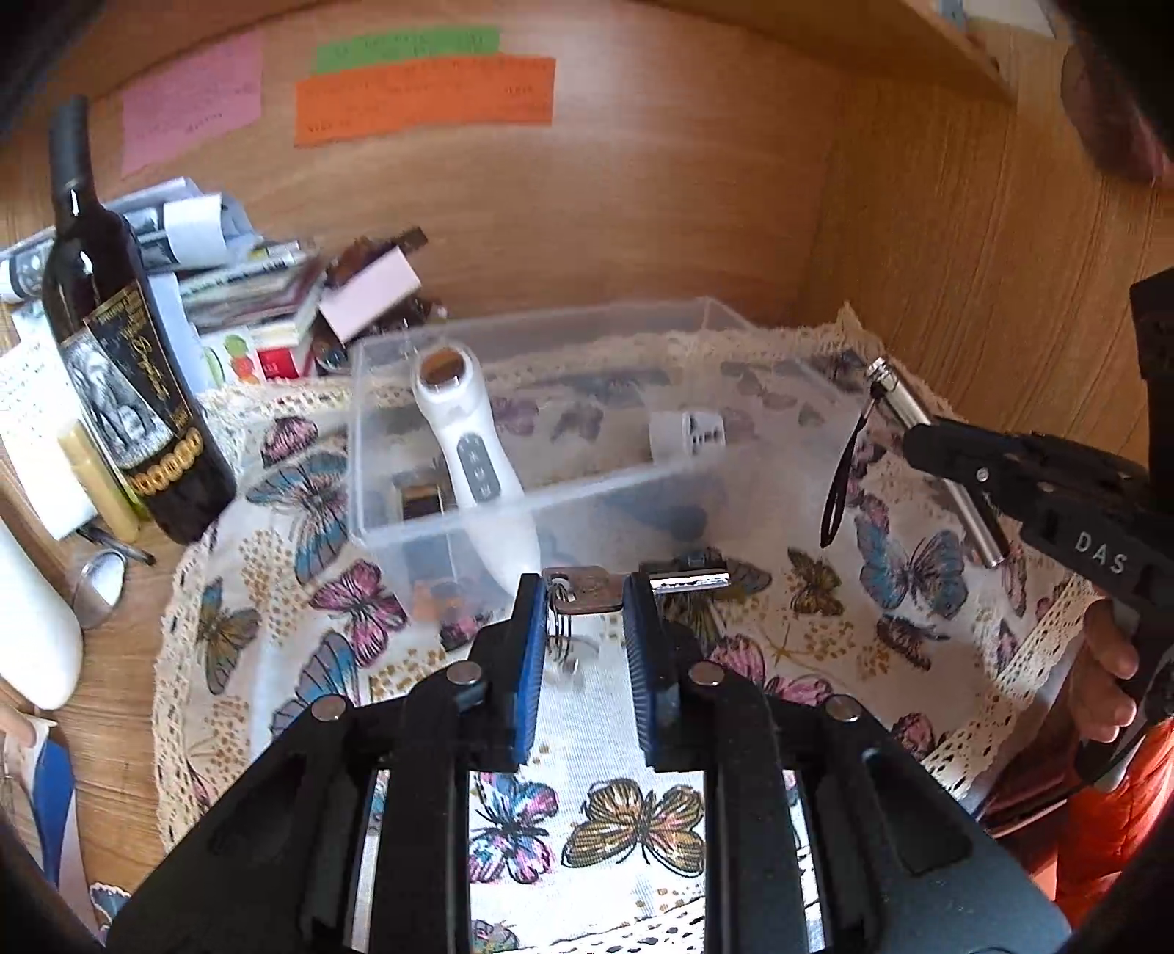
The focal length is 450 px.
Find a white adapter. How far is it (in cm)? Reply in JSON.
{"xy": [687, 437], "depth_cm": 24.6}
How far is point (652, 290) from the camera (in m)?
0.425
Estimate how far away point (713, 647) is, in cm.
19.4
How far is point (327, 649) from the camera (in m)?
0.171
